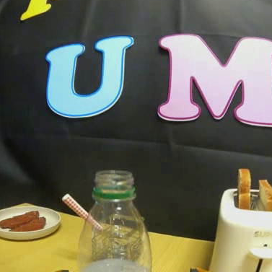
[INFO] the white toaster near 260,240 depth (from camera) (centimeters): 20.0
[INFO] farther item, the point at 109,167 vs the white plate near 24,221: point at 109,167
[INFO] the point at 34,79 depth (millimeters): 791
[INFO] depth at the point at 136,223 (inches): 5.6
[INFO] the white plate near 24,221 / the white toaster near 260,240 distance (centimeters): 54.1
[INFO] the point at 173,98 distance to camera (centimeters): 60.1
